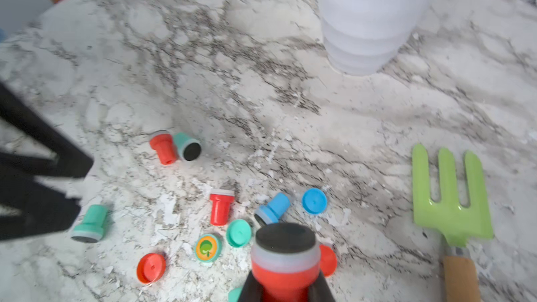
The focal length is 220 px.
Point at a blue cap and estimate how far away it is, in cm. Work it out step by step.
Pixel: (314, 198)
Endpoints: (305, 192), (323, 210)
Size in pixels = √((323 - 305)² + (210 - 192)²) = 25 px
Real size ≈ 2.6 cm
Depth = focal length · real size / size in pixels = 220 · 2.6 / 25 = 22.9 cm
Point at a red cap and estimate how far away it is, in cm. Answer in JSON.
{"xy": [152, 265], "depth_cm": 23.2}
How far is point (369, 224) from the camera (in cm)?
23.0
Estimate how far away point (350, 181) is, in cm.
24.9
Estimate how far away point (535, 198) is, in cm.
22.5
